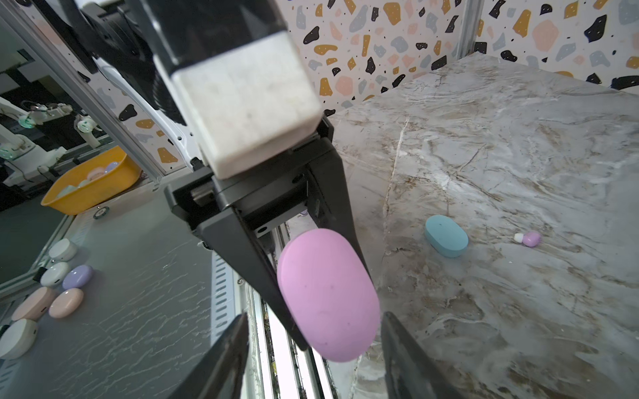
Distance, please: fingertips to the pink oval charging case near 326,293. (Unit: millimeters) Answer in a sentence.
The pink oval charging case near 326,293 lies roughly 14 millimeters from the fingertips.
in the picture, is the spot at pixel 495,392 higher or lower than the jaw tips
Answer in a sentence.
The spot at pixel 495,392 is lower in the picture.
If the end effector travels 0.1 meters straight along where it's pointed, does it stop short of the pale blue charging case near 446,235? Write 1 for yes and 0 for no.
1
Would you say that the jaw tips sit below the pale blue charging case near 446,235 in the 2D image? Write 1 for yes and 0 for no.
1.
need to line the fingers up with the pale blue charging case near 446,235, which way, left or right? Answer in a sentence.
The pale blue charging case near 446,235 is positioned to the gripper's right.
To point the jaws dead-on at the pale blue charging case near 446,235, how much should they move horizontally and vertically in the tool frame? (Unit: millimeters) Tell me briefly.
Move 185 millimeters to the right and 96 millimeters down.
